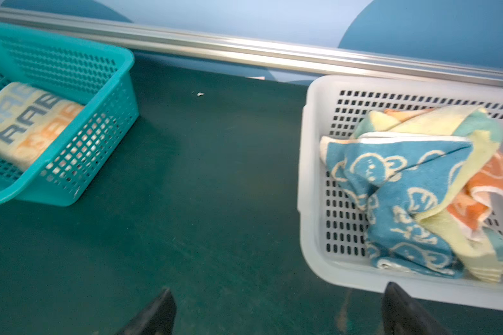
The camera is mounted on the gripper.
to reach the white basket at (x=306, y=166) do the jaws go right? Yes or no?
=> Yes.
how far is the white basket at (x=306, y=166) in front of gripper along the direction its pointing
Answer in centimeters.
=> 16.4 cm.
